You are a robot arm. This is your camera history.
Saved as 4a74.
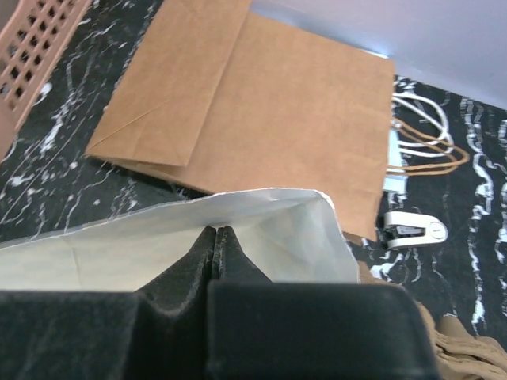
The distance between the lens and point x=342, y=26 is 46.2 cm.
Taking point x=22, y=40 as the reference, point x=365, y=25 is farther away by 13.1 cm.
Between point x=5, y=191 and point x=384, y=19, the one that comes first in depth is point x=5, y=191.
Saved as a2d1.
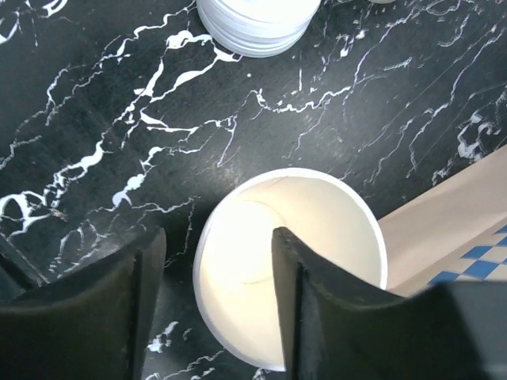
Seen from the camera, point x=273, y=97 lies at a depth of 26.8 cm.
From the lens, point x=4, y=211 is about 22.3 cm away.
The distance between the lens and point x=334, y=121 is 27.8 cm.
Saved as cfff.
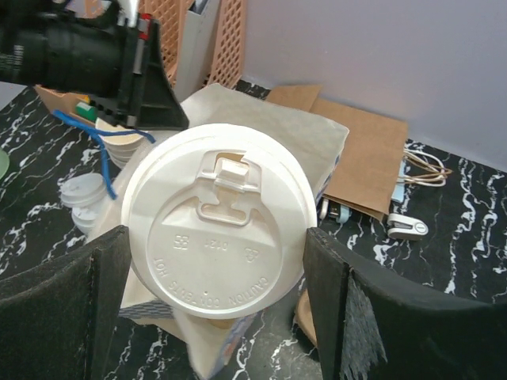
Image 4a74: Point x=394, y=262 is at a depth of 40.6 cm.
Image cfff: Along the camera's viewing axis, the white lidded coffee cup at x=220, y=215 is 14.2 cm out.
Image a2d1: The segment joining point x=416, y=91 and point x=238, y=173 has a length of 16.7 cm.
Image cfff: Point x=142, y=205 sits 13.5 cm from the camera.
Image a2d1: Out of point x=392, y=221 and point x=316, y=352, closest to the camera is point x=316, y=352.
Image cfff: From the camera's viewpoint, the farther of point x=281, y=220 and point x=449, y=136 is point x=449, y=136.
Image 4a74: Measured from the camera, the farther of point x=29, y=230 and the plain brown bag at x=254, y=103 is the plain brown bag at x=254, y=103.
